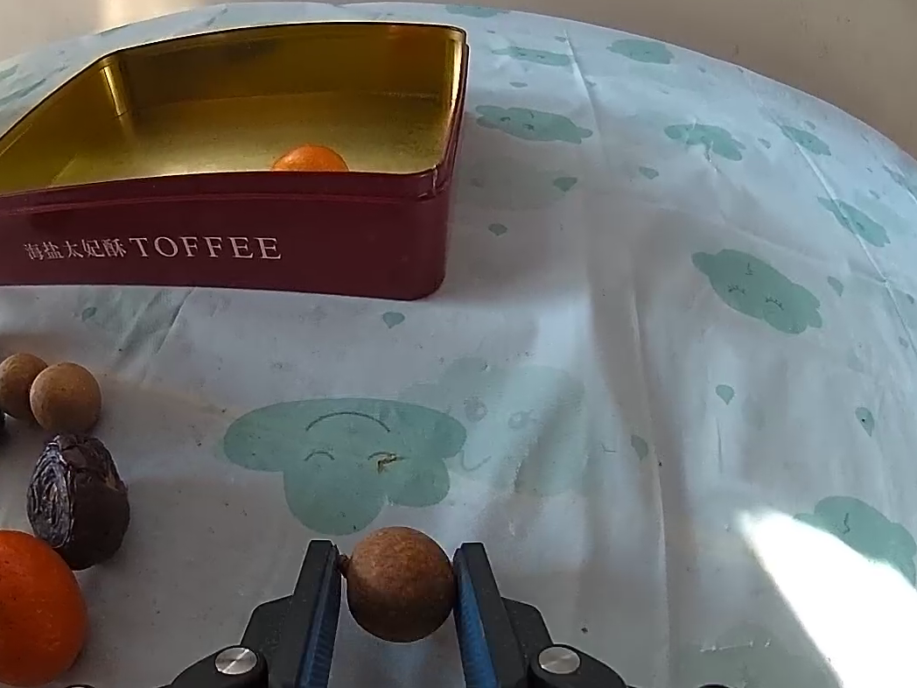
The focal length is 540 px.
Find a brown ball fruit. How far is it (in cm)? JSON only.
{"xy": [20, 369], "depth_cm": 15.0}
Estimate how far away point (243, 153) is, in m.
0.250
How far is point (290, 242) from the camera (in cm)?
17.2
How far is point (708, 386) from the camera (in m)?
0.167
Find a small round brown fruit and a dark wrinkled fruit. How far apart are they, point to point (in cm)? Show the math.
Small round brown fruit: pixel (399, 575), depth ≈ 10.7 cm
Dark wrinkled fruit: pixel (79, 504), depth ≈ 11.8 cm
Offset in the image plane ≈ 8.1 cm
Depth offset = 11.8 − 10.7 = 1.1 cm
Total distance = √(offset in the image plane² + depth offset²) = √(8.1² + 1.1²) = 8.2 cm
